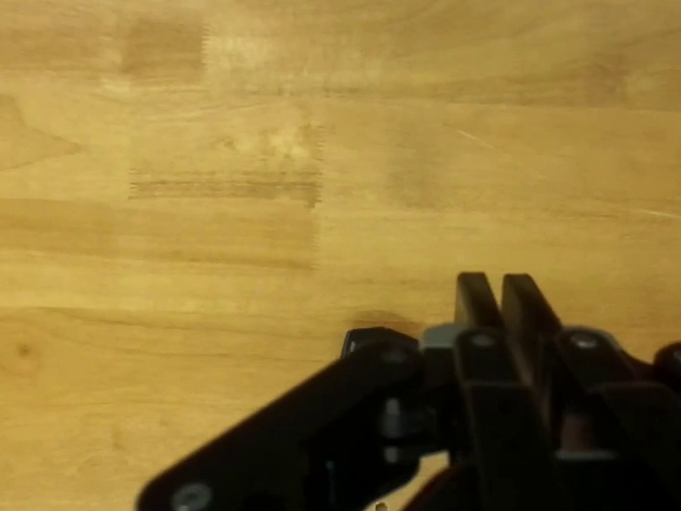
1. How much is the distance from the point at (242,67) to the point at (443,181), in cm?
16.1 centimeters
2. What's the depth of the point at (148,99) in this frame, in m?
0.439 meters
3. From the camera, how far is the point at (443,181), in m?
0.435 meters
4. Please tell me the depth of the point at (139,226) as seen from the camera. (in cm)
45.0 centimeters
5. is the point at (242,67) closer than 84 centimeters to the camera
yes
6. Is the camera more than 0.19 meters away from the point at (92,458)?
yes
